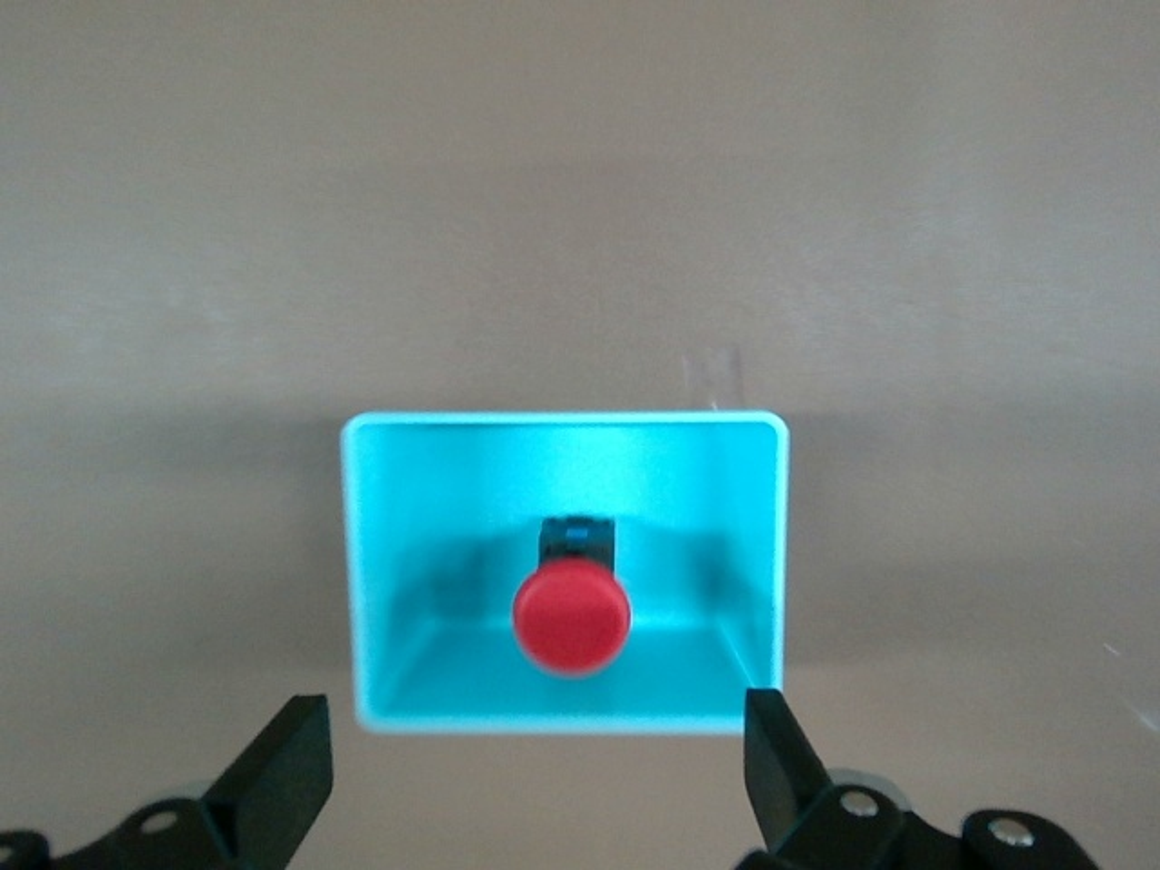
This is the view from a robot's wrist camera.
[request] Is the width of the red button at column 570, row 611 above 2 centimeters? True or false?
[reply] true
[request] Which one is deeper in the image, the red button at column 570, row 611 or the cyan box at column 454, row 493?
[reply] the cyan box
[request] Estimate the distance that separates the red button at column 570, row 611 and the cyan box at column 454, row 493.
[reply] ~10.0 centimeters
